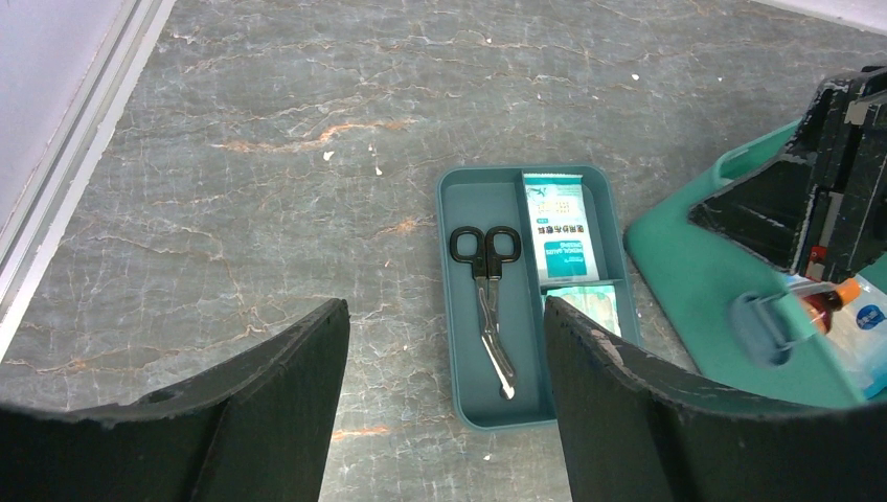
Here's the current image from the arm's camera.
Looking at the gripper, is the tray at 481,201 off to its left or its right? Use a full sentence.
For alignment with the tray at 481,201, the direction of travel is right.
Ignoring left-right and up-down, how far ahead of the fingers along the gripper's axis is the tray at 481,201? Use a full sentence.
The tray at 481,201 lies ahead of the gripper tips, along the gripper axis, by 21.5 centimeters.
